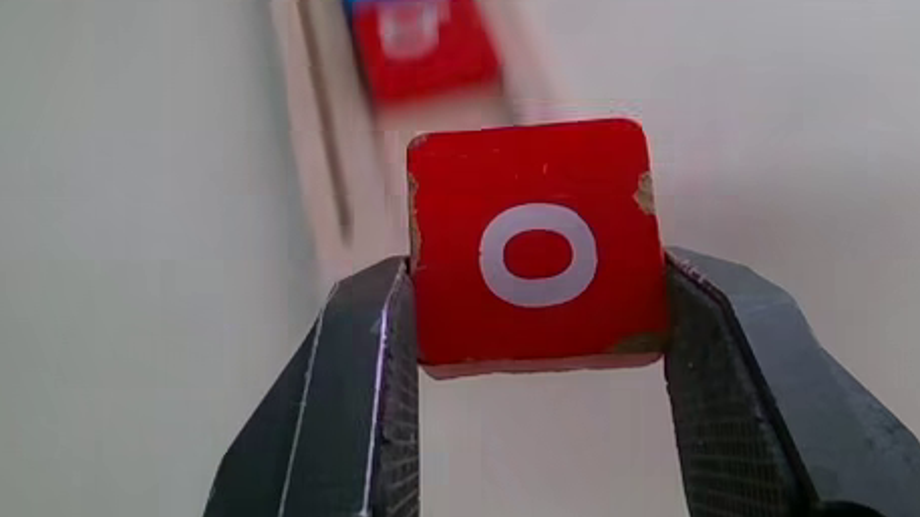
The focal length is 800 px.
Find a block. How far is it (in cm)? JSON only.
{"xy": [534, 244], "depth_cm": 9.9}
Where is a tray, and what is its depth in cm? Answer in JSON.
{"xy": [319, 7], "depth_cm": 20.6}
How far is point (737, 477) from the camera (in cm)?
7.0
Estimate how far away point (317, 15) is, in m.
0.205
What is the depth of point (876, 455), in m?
0.061
